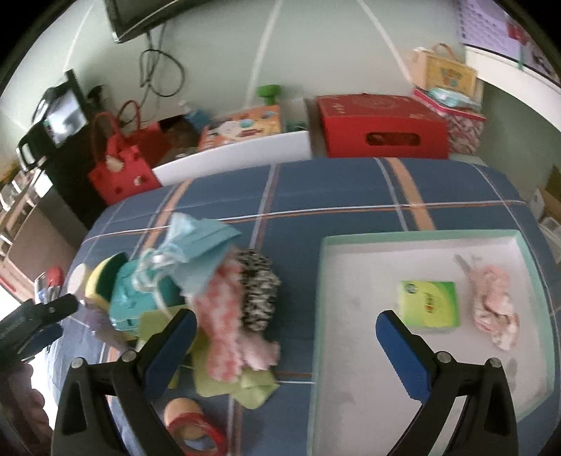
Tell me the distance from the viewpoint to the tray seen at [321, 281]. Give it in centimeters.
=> Approximately 19.5 cm.
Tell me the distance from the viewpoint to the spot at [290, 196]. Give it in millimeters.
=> The depth is 322 mm.
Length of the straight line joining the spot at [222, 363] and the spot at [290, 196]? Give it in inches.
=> That's roughly 9.7 in.
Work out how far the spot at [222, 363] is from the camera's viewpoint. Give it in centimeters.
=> Somewhere near 17.1 cm.
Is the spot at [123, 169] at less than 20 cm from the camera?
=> No
